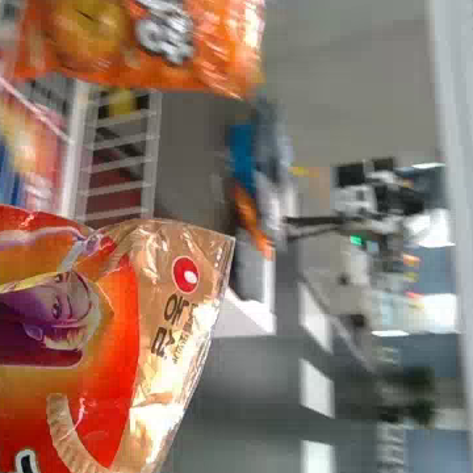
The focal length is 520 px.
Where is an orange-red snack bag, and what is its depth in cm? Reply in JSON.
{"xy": [163, 33], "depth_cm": 45.2}
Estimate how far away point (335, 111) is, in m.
2.01
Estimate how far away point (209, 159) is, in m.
1.43
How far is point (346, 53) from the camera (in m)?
1.78
